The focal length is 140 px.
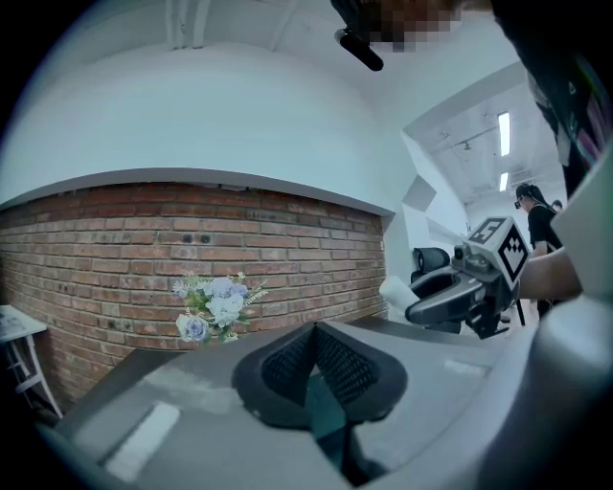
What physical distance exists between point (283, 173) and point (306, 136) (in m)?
0.282

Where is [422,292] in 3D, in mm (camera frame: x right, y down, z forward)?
(178, 72, 186)

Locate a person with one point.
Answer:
[536,216]

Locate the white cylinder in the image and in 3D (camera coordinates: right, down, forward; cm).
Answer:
[396, 289], at (10.7, 5.3, 15.7)

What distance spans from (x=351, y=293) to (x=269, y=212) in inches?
23.42

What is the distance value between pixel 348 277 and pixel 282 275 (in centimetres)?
36.6

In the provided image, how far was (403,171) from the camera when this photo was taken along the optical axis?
785 mm

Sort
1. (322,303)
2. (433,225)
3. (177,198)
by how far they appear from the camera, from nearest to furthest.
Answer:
(177,198) < (322,303) < (433,225)

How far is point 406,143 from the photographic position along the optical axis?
0.758m

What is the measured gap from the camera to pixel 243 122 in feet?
1.548

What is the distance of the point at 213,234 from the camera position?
50.0 cm

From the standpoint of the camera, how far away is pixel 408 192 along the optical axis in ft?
2.598

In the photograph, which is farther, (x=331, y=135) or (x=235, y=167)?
(x=331, y=135)

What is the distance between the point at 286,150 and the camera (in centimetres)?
54.6

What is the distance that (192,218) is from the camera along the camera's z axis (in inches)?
18.46

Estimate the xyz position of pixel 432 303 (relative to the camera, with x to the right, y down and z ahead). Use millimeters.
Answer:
(142, 66, 130)

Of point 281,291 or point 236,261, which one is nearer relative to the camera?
point 236,261

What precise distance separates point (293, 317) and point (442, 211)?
1987 millimetres

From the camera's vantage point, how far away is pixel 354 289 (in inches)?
30.25
